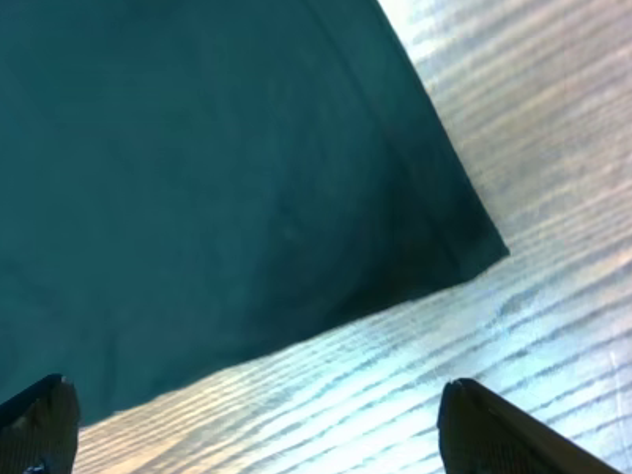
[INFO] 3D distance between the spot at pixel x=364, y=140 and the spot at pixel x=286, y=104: 3.3 cm
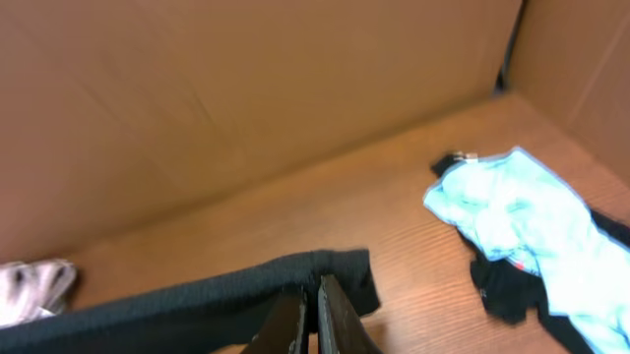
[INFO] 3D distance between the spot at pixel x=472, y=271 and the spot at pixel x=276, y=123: 46.8 cm
